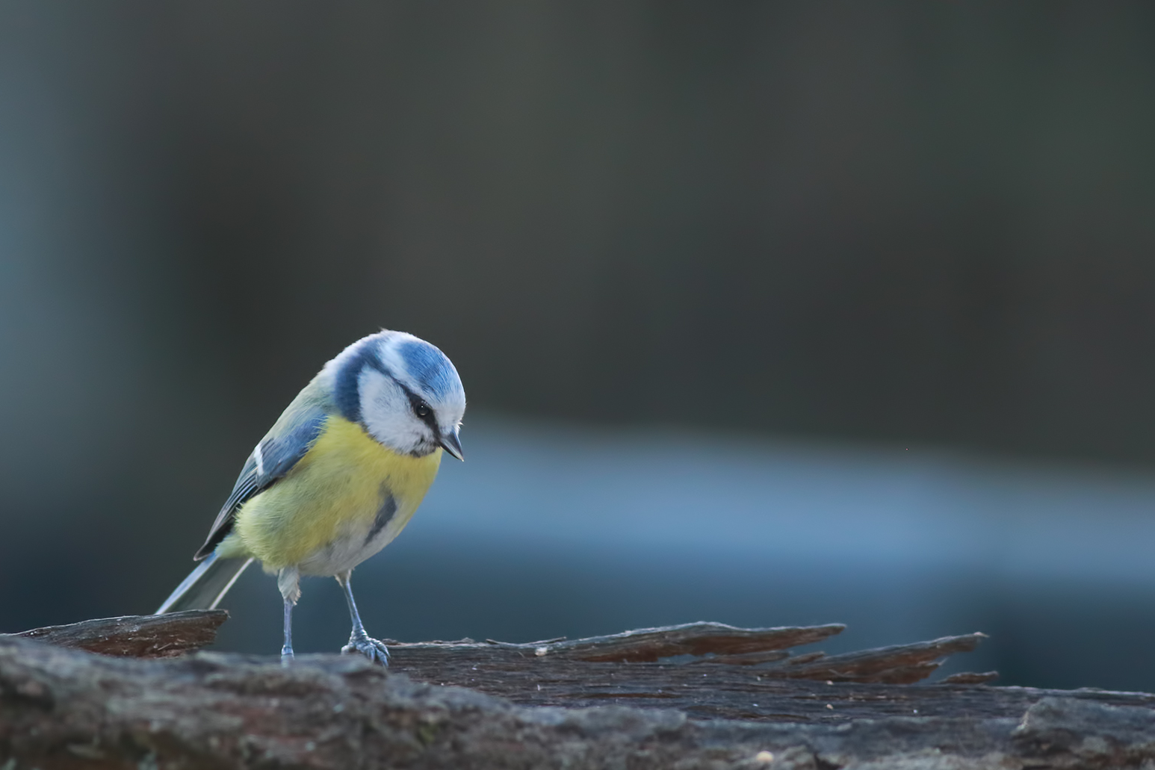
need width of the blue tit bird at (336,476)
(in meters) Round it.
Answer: 0.05 m
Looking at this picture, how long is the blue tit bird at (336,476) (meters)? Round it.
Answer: 0.10 m
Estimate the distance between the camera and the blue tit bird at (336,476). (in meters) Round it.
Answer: 0.39 m
